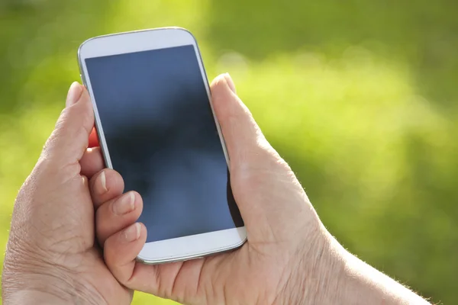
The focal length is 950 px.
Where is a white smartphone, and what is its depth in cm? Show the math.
Pixel: (162, 139)
Edge pixels: (126, 34), (206, 254)
Apparent span = sqrt((206 - 126)**2 + (254 - 34)**2) = 234 px
Physical span ~ 13.4 cm
Distance from the camera = focal length * physical span / apparent span = 950 * 13.4 / 234 = 54.4 cm
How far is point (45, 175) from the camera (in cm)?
50.9
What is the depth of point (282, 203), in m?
0.533
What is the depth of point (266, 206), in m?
0.531
